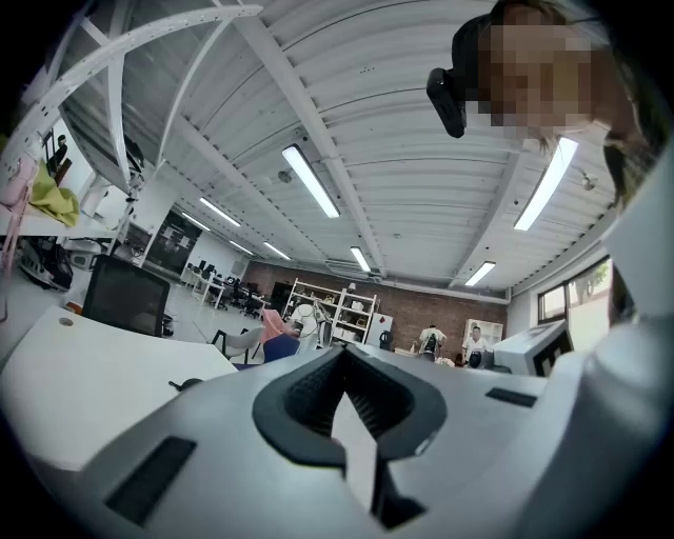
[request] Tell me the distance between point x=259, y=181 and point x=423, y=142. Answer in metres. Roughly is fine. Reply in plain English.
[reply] I'd say 2.7m.
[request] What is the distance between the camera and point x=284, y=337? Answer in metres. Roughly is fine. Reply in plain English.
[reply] Maybe 1.5m.
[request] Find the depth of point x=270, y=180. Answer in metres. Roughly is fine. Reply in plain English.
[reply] Depth: 2.2m.
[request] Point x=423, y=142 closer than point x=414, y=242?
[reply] yes
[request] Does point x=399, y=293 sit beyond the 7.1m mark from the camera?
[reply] no
